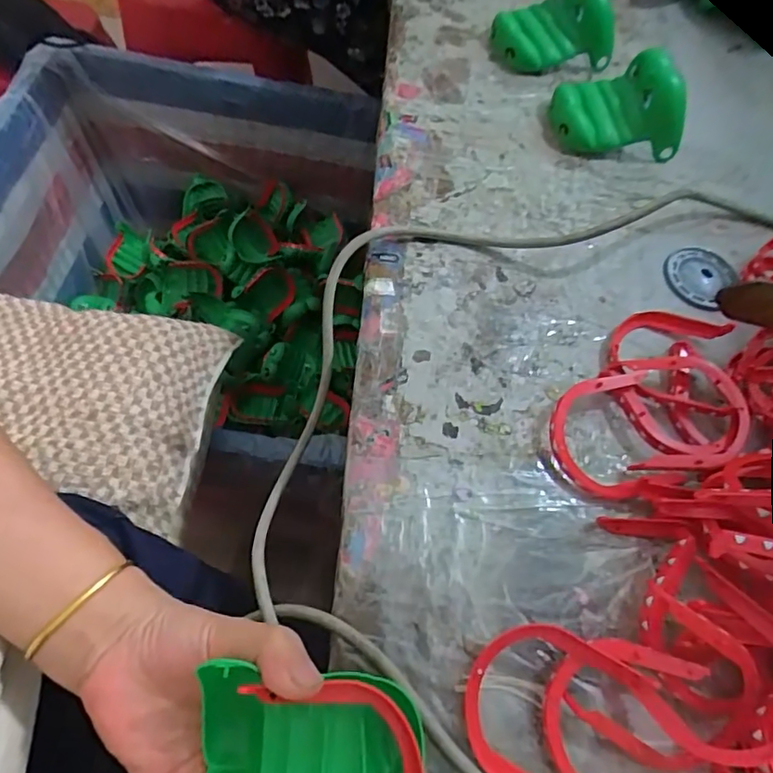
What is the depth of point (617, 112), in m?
0.403
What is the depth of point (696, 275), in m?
0.399
